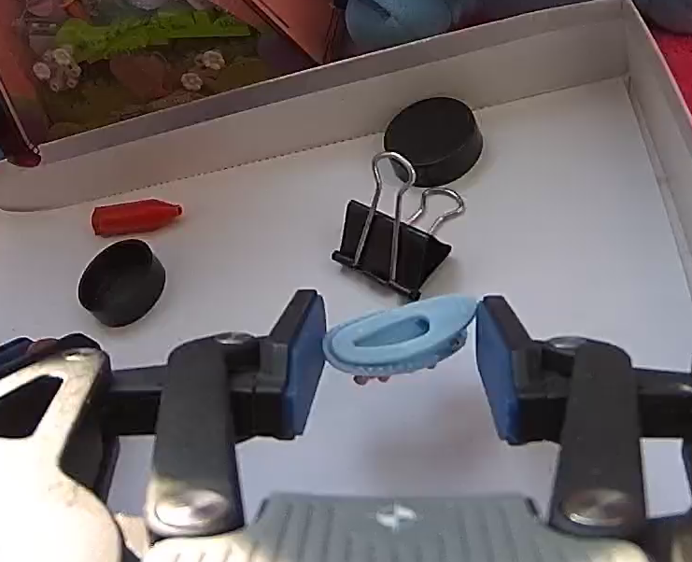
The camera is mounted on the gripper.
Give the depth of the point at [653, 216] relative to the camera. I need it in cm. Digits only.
19.1
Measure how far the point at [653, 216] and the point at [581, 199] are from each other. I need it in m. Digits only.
0.024
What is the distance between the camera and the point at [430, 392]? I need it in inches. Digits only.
7.5
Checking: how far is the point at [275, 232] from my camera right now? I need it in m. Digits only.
0.246
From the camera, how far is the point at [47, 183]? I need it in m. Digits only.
0.296
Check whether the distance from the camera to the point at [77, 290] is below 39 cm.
Yes
